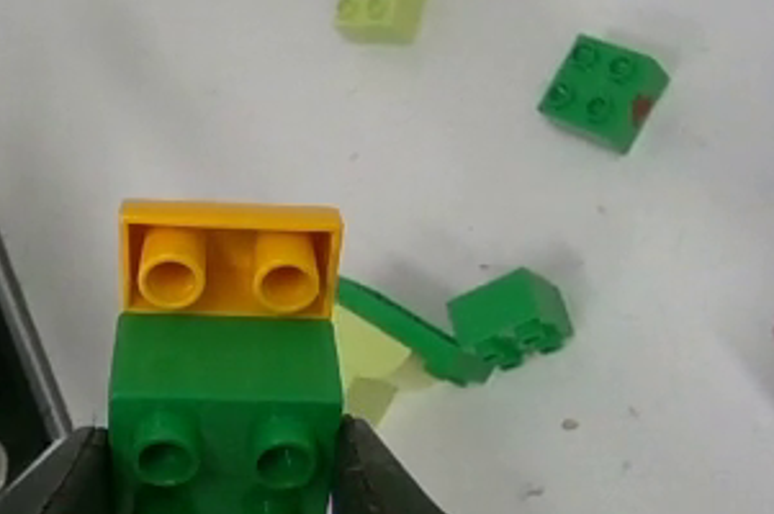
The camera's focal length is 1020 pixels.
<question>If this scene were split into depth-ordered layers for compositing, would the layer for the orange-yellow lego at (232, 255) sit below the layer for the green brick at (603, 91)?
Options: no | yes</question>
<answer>no</answer>
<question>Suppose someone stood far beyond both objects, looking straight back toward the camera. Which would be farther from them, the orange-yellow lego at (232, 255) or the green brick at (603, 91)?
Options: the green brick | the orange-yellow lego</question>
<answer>the orange-yellow lego</answer>
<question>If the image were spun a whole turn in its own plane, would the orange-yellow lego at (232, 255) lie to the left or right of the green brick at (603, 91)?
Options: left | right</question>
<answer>left</answer>
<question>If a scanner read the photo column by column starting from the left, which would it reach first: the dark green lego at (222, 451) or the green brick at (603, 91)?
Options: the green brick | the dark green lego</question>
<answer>the dark green lego</answer>
